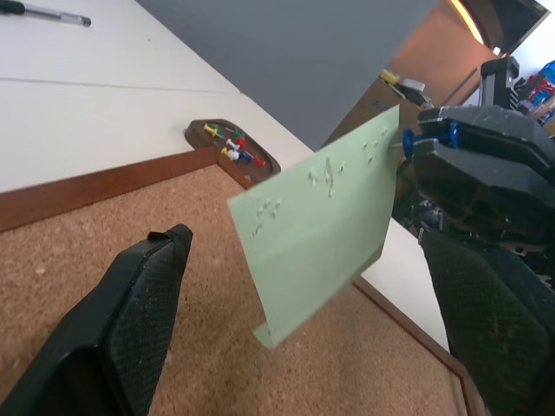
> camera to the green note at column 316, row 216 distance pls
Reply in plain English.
Roughly 11 cm from the viewpoint.
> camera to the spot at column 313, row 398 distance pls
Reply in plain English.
Roughly 16 cm from the viewpoint.
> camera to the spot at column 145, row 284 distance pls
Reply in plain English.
Roughly 7 cm from the viewpoint.
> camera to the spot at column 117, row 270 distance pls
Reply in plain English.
Roughly 7 cm from the viewpoint.
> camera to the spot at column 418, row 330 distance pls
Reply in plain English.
Roughly 28 cm from the viewpoint.
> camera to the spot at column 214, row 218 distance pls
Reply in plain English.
Roughly 22 cm from the viewpoint.
